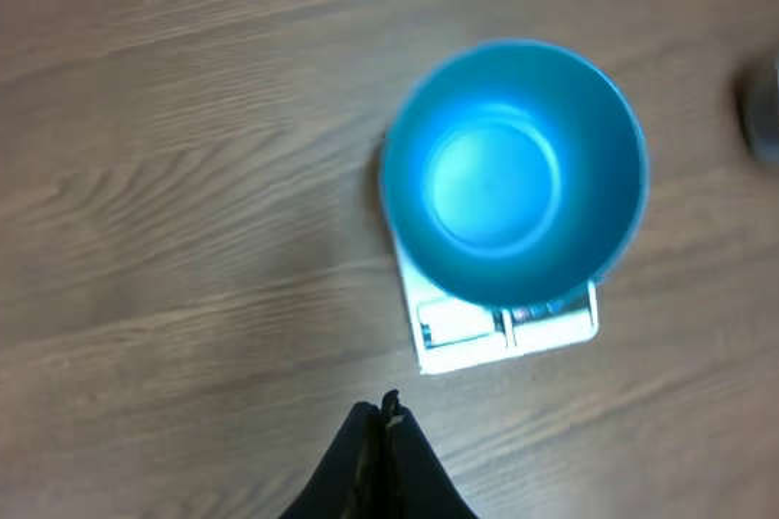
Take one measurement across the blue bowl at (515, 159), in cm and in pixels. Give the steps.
True size ≈ 16.6 cm
Edges: (514, 41), (514, 306)
Size in the image = 306 - 41 = 265 px
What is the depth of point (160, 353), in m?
0.387
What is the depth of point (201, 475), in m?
0.396
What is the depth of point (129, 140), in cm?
37.5
